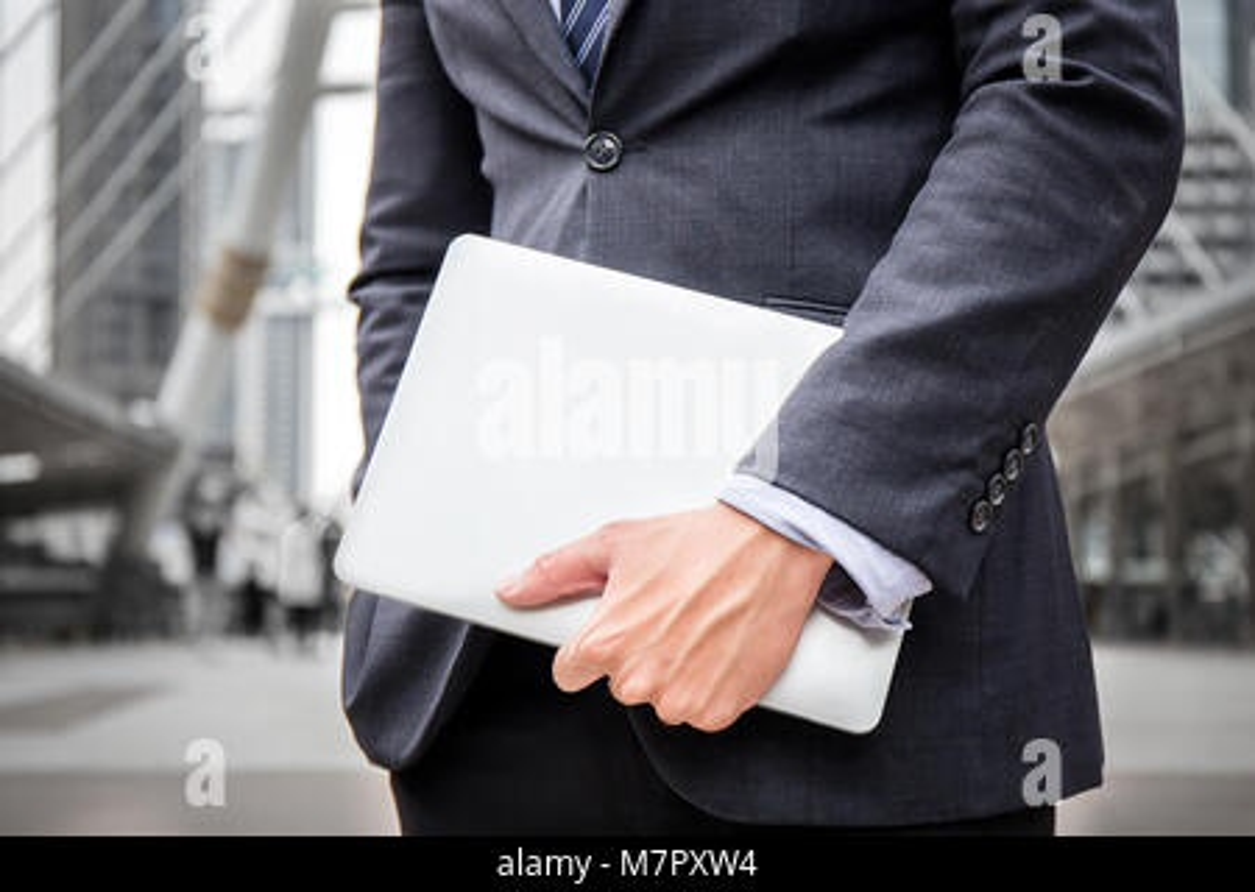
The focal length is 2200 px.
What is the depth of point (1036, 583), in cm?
137.1
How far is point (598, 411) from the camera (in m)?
1.266
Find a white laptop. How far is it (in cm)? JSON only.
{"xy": [581, 444], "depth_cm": 126.1}
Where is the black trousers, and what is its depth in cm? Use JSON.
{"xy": [573, 770], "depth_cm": 139.5}
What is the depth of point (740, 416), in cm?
126.2
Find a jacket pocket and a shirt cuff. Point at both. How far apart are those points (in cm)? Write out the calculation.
Jacket pocket: at (807, 308), depth ~ 134.7 cm
Shirt cuff: at (846, 544), depth ~ 118.4 cm
Offset across the image ~ 13.8 cm
Depth offset = 134.7 - 118.4 = 16.3 cm
Total distance = sqrt(offset across the image**2 + depth offset**2) = sqrt(13.8**2 + 16.3**2) = 21.4 cm
